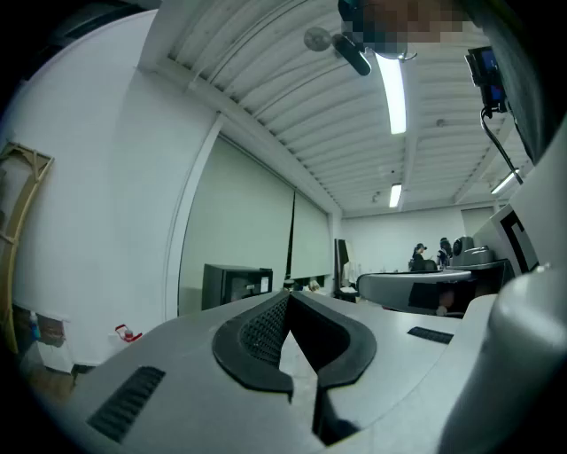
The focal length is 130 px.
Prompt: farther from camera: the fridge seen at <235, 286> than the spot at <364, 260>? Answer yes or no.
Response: no

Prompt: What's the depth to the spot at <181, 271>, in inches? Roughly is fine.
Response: 41

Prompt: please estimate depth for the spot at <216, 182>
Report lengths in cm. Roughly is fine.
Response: 146

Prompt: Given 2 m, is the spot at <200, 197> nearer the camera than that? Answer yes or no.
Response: yes

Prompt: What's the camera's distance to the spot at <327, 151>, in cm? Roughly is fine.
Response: 211

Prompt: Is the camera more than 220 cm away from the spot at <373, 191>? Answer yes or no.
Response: yes

